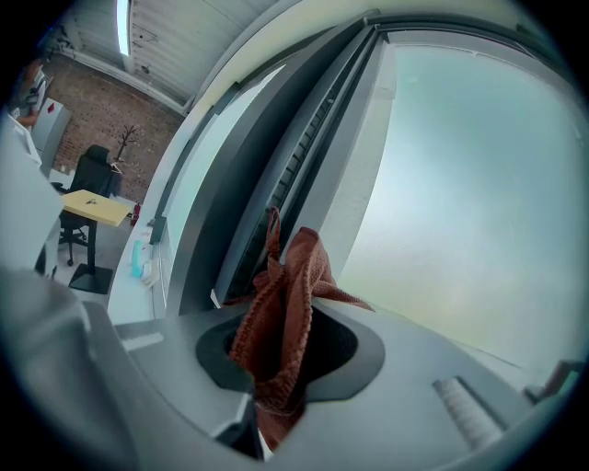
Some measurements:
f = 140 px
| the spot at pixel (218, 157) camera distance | 6 in. |
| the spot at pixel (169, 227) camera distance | 41 in. |
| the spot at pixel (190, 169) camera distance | 43 in. |
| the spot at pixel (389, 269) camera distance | 5 in. |
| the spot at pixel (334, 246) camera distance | 6 in. |
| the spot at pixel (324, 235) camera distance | 7 in. |
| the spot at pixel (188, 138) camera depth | 69 in. |
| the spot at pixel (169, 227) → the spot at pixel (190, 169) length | 23 in. |
